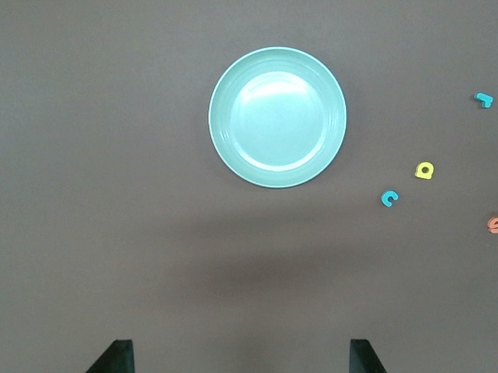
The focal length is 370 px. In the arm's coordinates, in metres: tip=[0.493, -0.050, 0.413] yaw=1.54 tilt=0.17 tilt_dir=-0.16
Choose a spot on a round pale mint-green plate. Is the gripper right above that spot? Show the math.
Round pale mint-green plate: at (278, 110)
Spot straight below the gripper: (264, 183)
Gap right in the image ~ 0.022 m
Gap up in the image ~ 0.106 m
Image right, in the arm's axes = (cos(yaw), sin(yaw)) = (cos(1.54), sin(1.54)) = (0.031, 1.000)
Image up, in the arm's axes = (-sin(yaw), cos(yaw)) = (-1.000, 0.031)
Move = gap right * image right + gap up * image up = 0.022 * (0.031, 1.000) + 0.106 * (-1.000, 0.031) = (-0.105, 0.025) m
Goal = tip + move = (0.493, -0.050) + (-0.105, 0.025) = (0.388, -0.025) m
Distance to move = sqrt((-0.105)**2 + 0.025**2) = 0.108 m
Lined up (within 0.02 m)? 0.108 >= 0.02, so no
